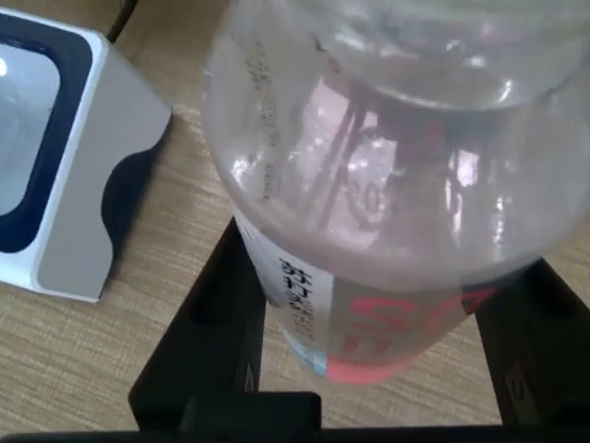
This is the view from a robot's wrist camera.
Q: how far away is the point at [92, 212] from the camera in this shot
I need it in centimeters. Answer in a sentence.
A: Along the camera's viewing axis, the point at [92, 212] is 17.6 cm out.
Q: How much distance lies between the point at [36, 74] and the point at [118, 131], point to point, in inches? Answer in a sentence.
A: distance from the point at [36, 74] to the point at [118, 131] is roughly 1.6 in
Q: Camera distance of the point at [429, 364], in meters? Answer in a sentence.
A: In this image, the depth of the point at [429, 364] is roughly 0.193 m.
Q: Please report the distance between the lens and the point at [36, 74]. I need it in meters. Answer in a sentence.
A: The distance between the lens and the point at [36, 74] is 0.175 m.
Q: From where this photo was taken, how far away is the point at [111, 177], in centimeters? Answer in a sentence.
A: Along the camera's viewing axis, the point at [111, 177] is 18.2 cm out.
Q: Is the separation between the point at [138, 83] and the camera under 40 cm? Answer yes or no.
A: Yes.
